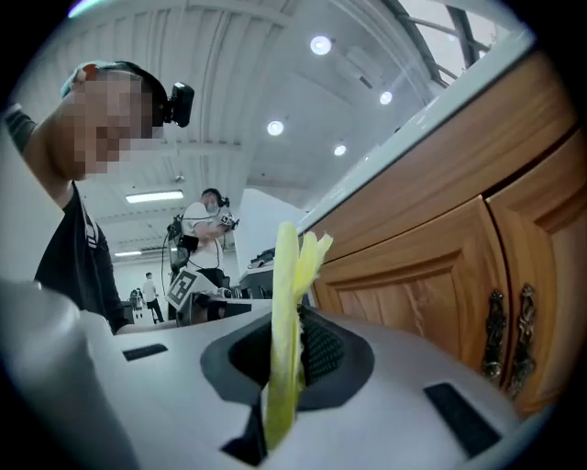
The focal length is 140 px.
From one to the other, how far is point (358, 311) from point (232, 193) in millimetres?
3379

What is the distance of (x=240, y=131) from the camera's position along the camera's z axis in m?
1.77

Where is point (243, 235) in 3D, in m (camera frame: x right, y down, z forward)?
(-1.309, -0.042, 3.538)

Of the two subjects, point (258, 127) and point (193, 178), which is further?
point (193, 178)

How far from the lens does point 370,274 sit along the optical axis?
0.16 meters

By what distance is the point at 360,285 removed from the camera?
17.6 centimetres

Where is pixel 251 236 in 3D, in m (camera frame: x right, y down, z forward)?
(-1.121, -0.018, 3.669)

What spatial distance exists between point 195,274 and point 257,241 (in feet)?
11.93

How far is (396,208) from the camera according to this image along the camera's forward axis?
125 millimetres

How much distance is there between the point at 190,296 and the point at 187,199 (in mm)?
3682

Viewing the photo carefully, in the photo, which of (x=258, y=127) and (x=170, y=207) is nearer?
(x=258, y=127)

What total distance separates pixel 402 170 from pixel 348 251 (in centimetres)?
12.2

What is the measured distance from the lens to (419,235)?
10.7 cm

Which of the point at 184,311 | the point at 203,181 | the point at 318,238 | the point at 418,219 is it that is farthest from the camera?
the point at 203,181

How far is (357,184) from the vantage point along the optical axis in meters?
0.16

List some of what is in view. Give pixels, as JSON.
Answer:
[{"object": "door panel", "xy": [427, 292]}, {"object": "cloth", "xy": [286, 321]}]

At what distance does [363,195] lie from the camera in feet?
0.52

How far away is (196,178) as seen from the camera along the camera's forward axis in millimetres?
2335
